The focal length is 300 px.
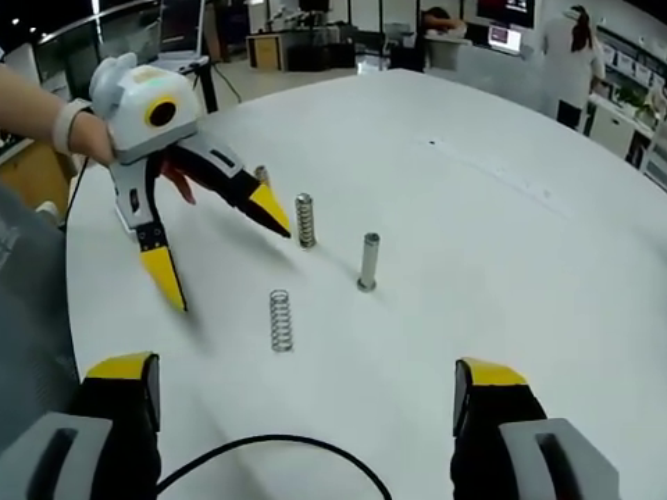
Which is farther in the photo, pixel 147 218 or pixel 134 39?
pixel 134 39

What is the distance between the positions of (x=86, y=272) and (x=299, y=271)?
260mm

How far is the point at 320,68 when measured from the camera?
415.1 centimetres

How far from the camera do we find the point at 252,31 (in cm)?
442.8

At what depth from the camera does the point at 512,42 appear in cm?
211.4

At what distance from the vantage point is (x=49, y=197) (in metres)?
1.18

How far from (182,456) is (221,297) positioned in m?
0.14

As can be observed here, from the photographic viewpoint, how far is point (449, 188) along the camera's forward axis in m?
0.38

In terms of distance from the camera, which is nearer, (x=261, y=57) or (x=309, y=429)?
(x=309, y=429)

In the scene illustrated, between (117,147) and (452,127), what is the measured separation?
0.58 m

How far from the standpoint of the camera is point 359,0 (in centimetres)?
407.9

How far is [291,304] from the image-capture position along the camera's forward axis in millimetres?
245

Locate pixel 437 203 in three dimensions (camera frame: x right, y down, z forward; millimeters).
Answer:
(130, -56, 348)

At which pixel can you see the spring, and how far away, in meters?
(281, 320), 0.234 meters

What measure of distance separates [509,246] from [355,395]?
0.774ft

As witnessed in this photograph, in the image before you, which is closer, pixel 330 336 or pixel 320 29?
pixel 330 336

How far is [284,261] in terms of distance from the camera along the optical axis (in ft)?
0.92

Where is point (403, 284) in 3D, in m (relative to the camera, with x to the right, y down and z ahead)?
(0.064, 0.031, 0.262)
